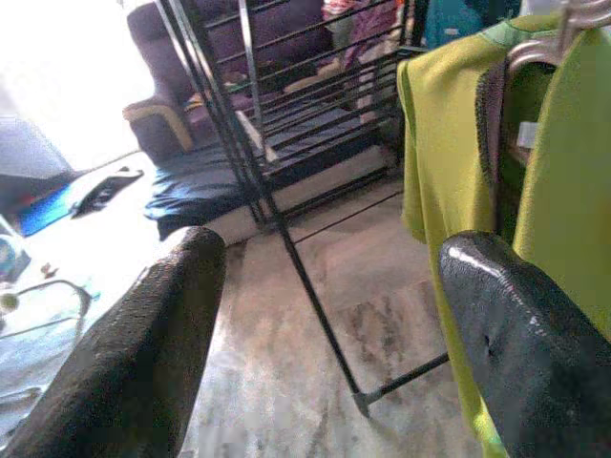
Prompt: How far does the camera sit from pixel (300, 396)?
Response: 86.6 centimetres

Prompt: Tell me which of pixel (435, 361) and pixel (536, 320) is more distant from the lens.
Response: pixel (435, 361)

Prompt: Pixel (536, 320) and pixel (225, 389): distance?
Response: 97.7 centimetres

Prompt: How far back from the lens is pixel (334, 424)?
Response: 80.1 centimetres

